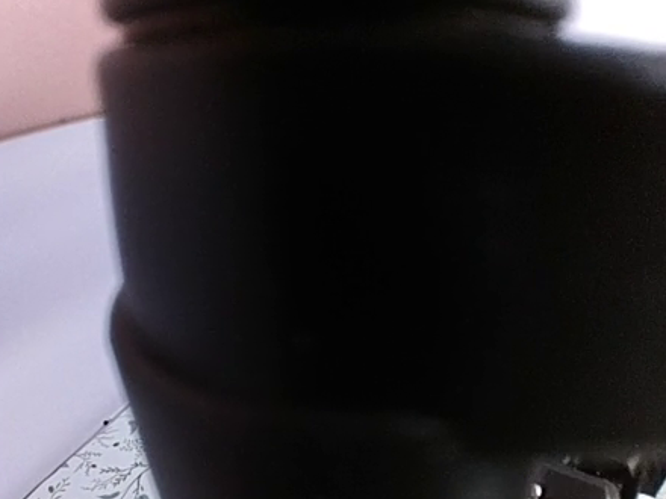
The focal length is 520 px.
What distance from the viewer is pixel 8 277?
0.465m

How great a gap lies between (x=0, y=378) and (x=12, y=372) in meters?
0.017

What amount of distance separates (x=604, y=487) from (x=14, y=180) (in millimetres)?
544

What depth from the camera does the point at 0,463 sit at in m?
0.455

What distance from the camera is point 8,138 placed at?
0.447m

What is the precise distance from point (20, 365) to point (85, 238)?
16.8cm

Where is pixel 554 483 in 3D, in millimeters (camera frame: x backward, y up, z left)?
(-136, -70, -68)

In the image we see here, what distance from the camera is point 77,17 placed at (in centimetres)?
49.5

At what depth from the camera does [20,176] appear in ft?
1.525

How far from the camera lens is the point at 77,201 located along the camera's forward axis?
0.547 meters

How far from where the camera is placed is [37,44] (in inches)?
17.81

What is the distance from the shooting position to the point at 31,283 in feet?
1.621

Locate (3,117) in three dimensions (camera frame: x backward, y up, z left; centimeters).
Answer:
(-43.3, 13.7, 32.7)

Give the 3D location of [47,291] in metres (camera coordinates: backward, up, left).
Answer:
(-0.518, -0.043, 0.320)

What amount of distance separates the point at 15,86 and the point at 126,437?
1.413ft

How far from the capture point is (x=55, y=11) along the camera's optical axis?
18.21 inches
